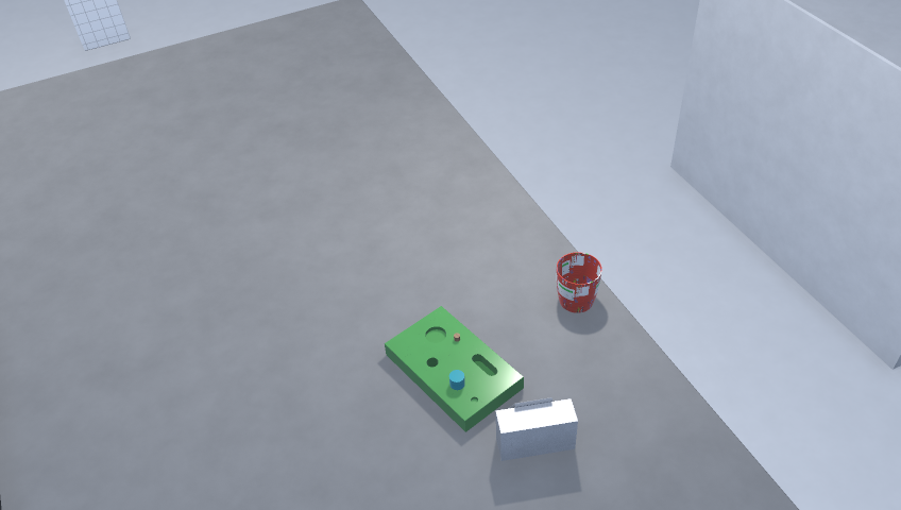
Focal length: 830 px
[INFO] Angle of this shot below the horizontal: 45 deg
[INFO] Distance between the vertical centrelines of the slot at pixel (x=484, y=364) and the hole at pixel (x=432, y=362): 68 mm
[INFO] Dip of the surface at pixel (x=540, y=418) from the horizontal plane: 0 deg
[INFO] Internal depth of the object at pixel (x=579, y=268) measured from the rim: 62 mm
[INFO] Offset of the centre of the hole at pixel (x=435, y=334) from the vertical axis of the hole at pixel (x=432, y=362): 46 mm
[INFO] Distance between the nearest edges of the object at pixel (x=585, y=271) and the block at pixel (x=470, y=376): 131 mm
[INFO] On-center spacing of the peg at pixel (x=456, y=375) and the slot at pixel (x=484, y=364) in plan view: 46 mm
